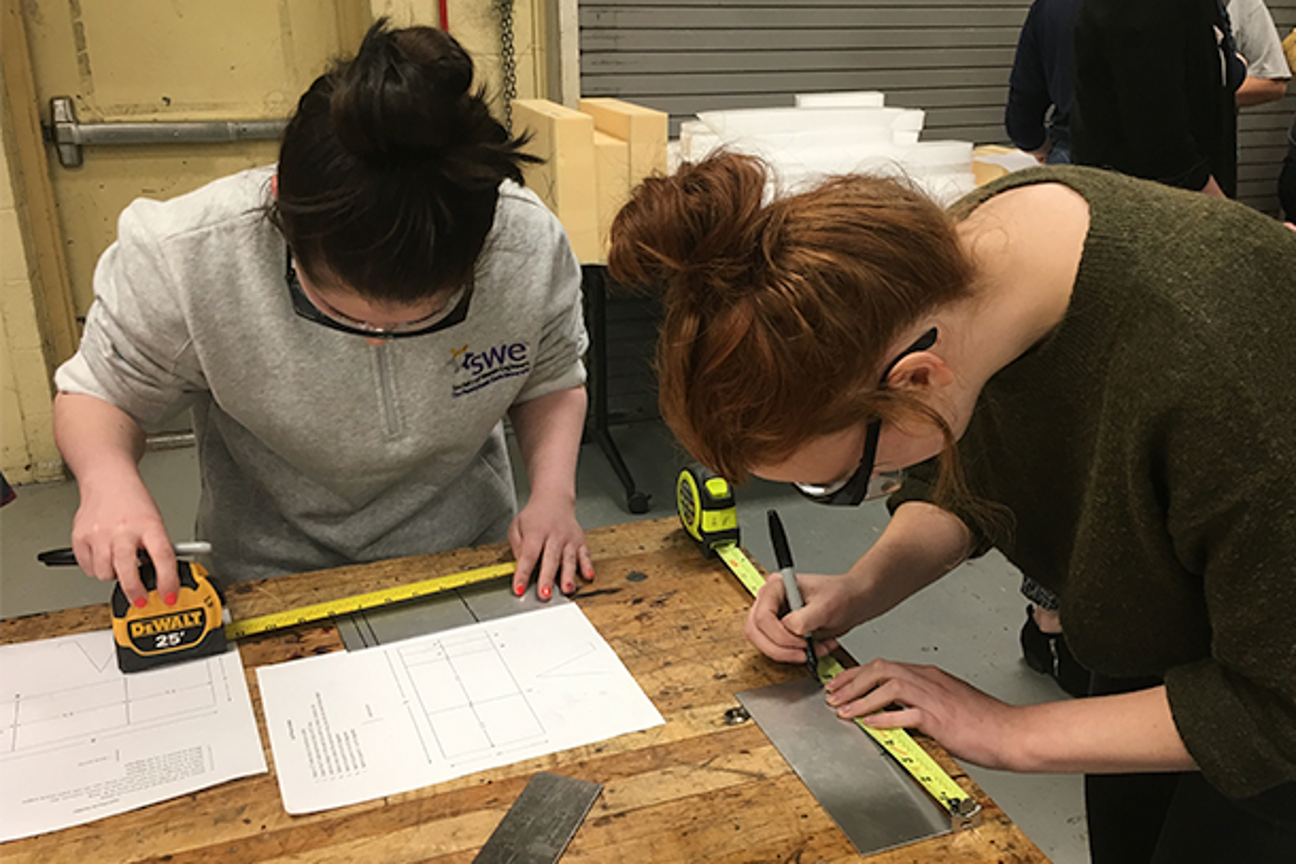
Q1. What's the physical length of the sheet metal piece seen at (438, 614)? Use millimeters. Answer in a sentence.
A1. The estimated length of the sheet metal piece seen at (438, 614) is 184 millimeters.

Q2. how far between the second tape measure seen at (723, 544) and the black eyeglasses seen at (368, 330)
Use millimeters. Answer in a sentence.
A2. The straight-line distance between the second tape measure seen at (723, 544) and the black eyeglasses seen at (368, 330) is 360 millimeters.

